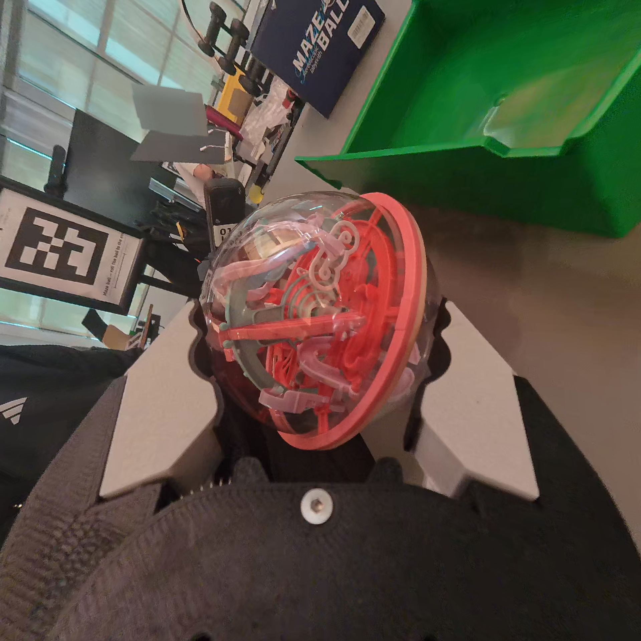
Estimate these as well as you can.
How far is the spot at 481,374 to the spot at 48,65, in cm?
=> 579.8 centimetres
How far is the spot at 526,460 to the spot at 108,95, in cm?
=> 569.2 centimetres
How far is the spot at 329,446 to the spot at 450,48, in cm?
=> 42.1 centimetres
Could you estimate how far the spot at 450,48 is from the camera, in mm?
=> 296 millimetres
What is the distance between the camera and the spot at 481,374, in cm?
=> 8.4 centimetres
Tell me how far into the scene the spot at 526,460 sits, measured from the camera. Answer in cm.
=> 6.1 centimetres
